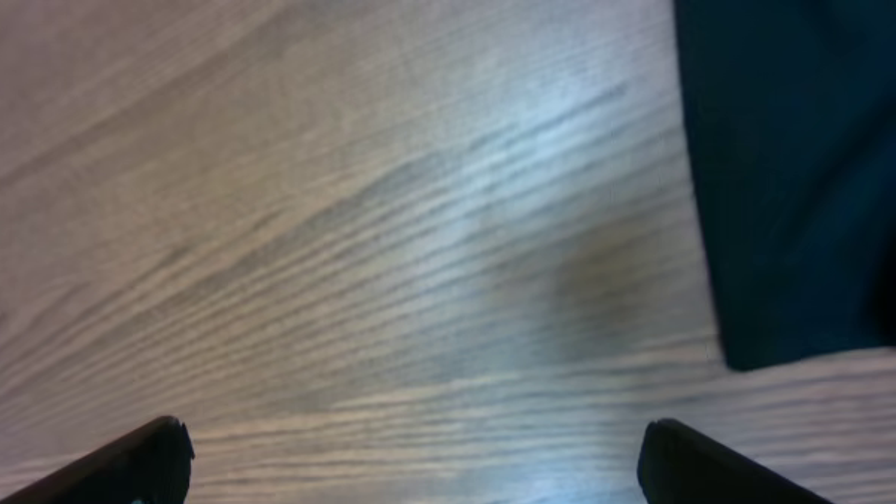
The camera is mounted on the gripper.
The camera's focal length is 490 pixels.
left-right and up-down from the gripper's centerline to the black cloth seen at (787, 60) (inches) = 6.0 right; 2.6 up
forward reach from fingertips to the black cloth (inches) = 5.6
